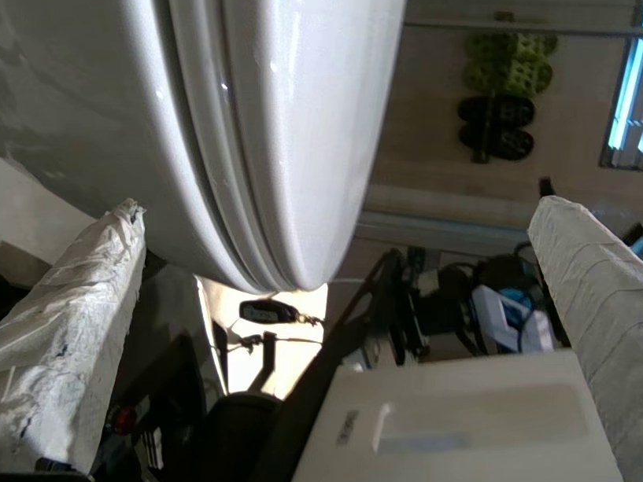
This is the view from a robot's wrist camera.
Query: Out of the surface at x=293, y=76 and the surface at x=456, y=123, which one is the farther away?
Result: the surface at x=456, y=123
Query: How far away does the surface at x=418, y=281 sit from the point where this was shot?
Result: 26.8 in
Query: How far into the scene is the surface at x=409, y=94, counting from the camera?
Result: 65.1 in
